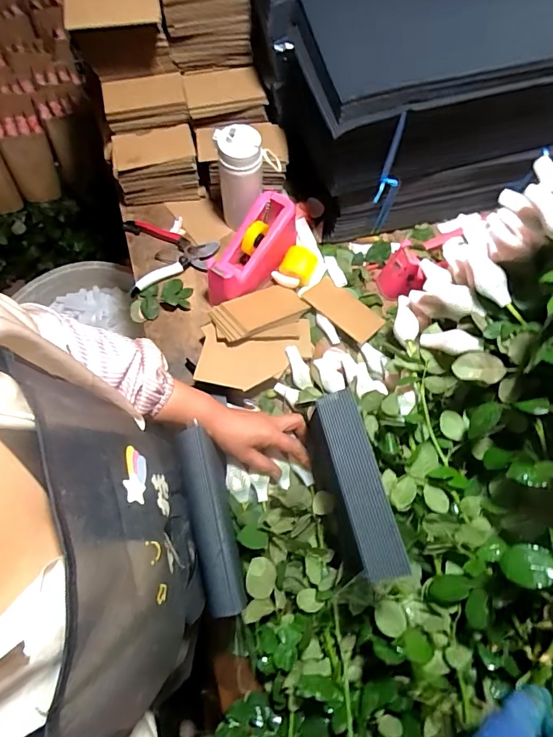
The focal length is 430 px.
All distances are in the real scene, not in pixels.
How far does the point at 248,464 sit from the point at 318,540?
5.67 inches

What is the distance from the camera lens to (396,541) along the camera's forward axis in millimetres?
457

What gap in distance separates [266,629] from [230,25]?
95.3 centimetres

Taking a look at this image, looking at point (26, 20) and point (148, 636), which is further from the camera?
point (26, 20)

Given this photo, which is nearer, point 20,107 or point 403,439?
point 403,439

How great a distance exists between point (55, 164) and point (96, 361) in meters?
1.326

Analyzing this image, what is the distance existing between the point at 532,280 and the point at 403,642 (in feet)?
1.471

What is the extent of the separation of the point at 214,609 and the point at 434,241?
646mm

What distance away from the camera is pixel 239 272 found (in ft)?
2.412

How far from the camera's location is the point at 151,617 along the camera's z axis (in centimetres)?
30.9

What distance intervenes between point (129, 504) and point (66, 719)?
129mm

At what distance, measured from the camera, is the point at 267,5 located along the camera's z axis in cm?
65.3

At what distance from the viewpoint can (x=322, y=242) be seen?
0.820 meters

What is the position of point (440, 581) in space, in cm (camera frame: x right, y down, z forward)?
(19.7, 25.5, 51.9)

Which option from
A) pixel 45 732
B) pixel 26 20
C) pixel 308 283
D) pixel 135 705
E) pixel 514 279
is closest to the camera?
pixel 45 732

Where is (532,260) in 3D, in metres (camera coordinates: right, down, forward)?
(0.294, -0.124, 0.498)

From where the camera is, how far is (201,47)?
2.543ft

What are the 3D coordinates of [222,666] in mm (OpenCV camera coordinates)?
(-74, 411, 598)

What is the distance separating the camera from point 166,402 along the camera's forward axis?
0.559m

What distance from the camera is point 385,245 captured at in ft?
2.721

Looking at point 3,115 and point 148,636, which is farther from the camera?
point 3,115

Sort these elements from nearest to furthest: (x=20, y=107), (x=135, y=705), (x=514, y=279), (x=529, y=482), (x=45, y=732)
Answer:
1. (x=45, y=732)
2. (x=135, y=705)
3. (x=529, y=482)
4. (x=514, y=279)
5. (x=20, y=107)

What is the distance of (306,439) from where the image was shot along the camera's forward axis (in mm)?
647
